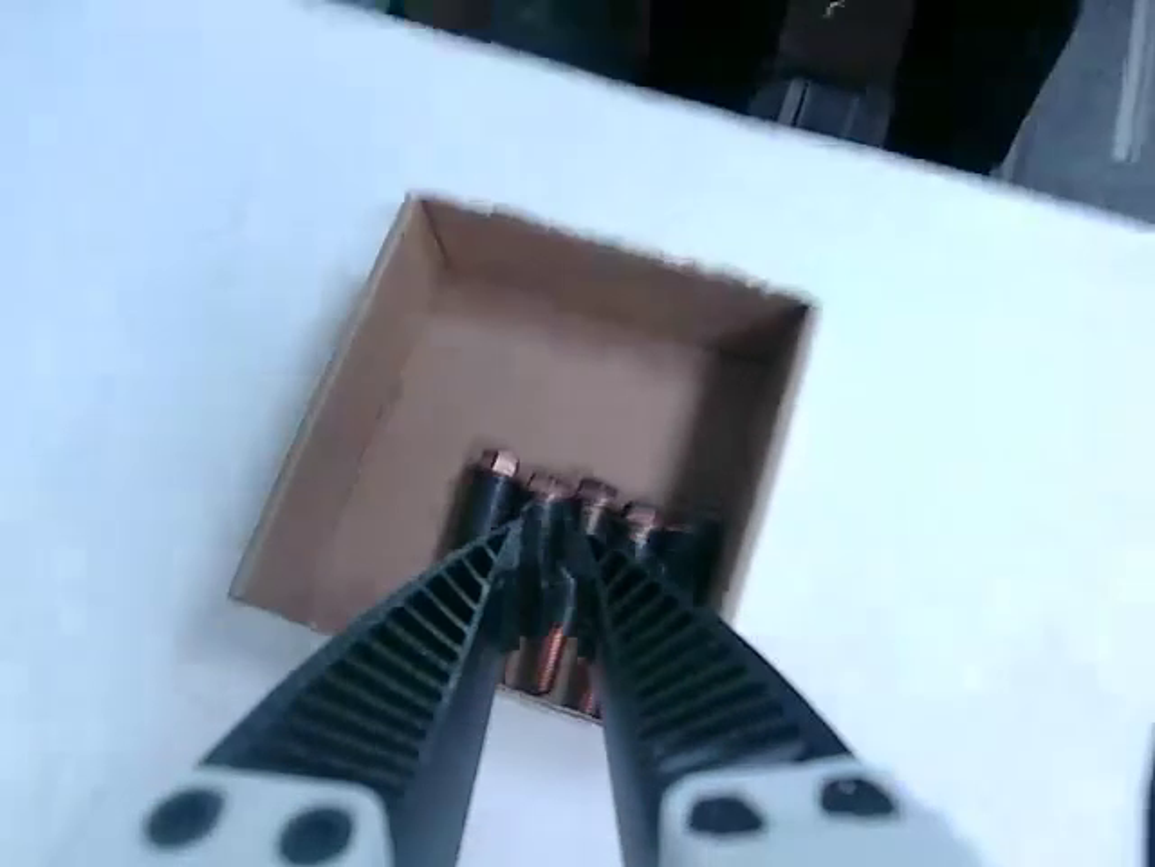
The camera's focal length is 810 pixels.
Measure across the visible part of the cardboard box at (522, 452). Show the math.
Real size ≈ 15.0 cm
Edges: (317, 394), (759, 519)
Apparent size = √((759 - 317)² + (519 - 394)²) = 459 px
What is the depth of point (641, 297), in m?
0.31
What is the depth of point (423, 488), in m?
0.31
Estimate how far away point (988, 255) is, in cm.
33.0
